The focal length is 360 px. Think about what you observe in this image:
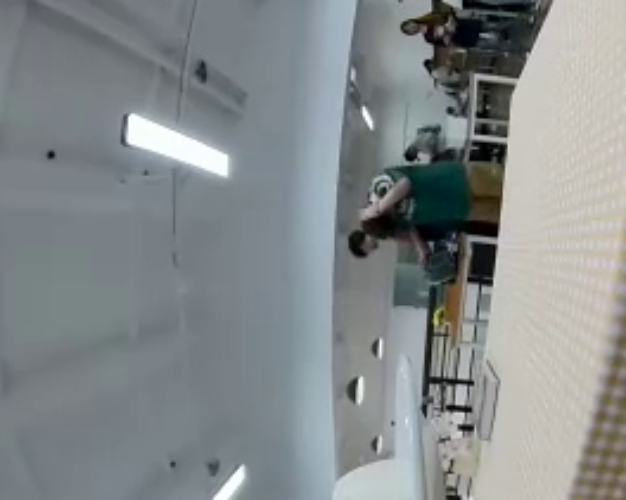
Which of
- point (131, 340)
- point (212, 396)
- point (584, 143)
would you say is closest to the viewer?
point (584, 143)

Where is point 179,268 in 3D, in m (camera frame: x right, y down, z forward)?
(-1.364, 0.150, 3.841)

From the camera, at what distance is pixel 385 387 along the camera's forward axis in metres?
5.462

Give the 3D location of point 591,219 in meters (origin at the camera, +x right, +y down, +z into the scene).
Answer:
(0.293, -0.054, 0.325)

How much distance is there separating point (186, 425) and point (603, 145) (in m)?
4.287

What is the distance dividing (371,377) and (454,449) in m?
4.921

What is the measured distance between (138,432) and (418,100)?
5298 mm

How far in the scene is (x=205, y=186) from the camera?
426.1 centimetres

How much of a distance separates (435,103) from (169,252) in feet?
12.954

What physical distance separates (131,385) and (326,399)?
84.43 inches

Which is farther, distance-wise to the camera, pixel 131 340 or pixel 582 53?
pixel 131 340

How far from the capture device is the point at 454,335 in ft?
8.703

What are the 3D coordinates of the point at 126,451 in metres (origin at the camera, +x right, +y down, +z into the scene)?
(-1.824, 1.667, 2.970)

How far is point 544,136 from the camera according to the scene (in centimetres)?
58.1

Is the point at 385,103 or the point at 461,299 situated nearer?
the point at 461,299

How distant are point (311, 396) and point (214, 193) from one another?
2.628 meters

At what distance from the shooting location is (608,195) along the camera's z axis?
29.0cm

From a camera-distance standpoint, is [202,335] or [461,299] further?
[202,335]

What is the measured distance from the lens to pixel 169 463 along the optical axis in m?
3.385

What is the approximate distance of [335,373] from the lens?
167.51 inches

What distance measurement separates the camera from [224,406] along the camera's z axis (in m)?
4.307

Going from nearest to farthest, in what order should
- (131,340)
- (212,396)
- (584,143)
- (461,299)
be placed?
(584,143)
(461,299)
(131,340)
(212,396)

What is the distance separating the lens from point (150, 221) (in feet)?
11.868
